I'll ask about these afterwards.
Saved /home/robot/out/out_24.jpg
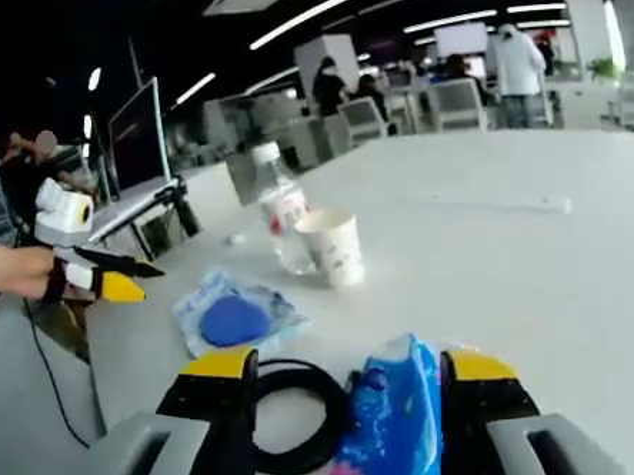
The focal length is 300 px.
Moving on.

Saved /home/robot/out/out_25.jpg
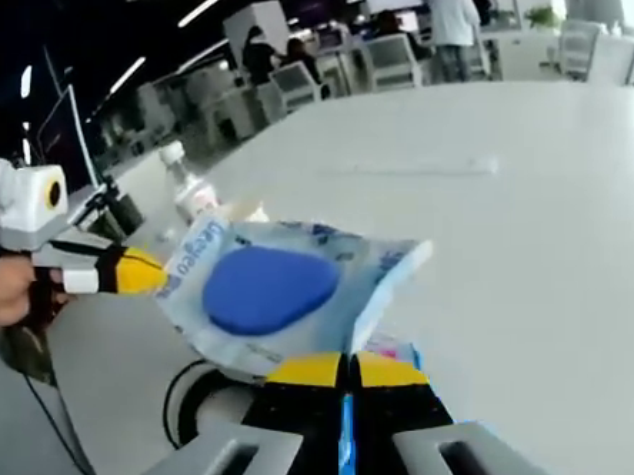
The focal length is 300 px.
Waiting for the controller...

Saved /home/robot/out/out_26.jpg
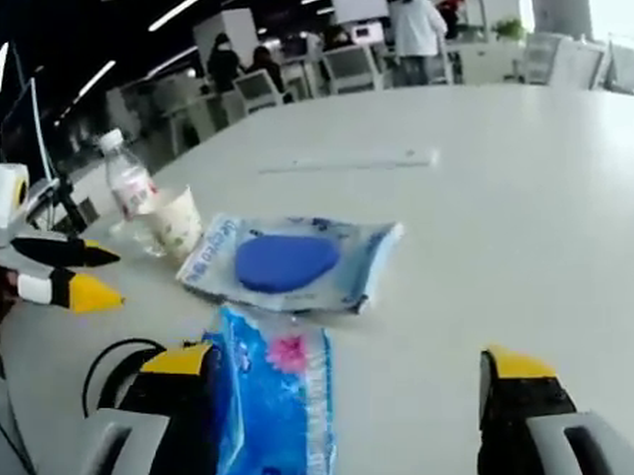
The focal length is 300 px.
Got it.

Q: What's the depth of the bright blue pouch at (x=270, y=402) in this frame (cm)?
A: 16.8 cm.
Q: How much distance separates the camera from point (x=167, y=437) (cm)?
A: 5.7 cm.
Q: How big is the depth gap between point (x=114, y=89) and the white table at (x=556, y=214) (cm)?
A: 343.0 cm.
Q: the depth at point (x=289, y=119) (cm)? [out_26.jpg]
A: 83.2 cm.
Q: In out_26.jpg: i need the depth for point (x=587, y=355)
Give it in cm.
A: 12.4 cm.
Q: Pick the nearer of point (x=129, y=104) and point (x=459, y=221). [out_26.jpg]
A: Point (x=459, y=221).
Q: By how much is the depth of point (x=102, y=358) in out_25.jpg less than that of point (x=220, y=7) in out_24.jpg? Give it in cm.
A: 222.0 cm.
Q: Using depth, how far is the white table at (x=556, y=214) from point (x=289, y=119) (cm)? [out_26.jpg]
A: 75.5 cm.
